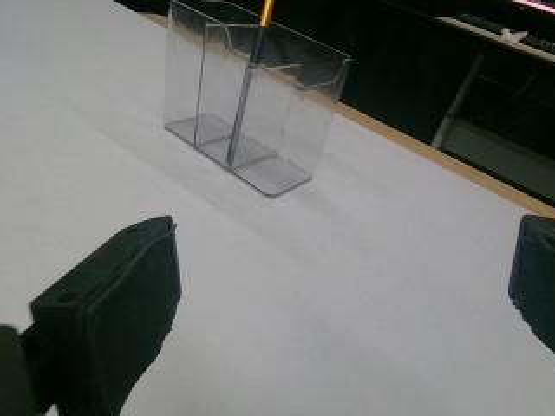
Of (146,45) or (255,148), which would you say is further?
(146,45)

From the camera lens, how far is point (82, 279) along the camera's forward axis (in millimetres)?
67

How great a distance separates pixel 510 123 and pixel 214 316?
1.80 meters

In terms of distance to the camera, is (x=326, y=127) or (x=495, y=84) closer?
(x=326, y=127)

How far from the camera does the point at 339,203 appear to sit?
0.974ft

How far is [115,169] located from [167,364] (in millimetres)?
155

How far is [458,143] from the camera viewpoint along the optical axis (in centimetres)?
164.2

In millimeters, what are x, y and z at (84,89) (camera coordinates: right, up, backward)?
(-175, 108, -357)

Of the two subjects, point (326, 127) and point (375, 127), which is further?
point (375, 127)

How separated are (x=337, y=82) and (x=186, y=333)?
18.5cm

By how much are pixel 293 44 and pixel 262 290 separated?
0.19m

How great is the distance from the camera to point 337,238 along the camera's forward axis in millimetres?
259

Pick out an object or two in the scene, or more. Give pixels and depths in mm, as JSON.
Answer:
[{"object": "light holder", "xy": [252, 96], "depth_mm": 255}]

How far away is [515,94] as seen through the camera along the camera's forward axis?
152.2 cm

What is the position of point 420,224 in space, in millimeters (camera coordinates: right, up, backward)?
(117, -13, -298)

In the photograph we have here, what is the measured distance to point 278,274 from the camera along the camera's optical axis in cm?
22.1

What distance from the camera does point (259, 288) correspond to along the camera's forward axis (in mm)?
209

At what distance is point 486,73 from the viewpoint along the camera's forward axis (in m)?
1.52
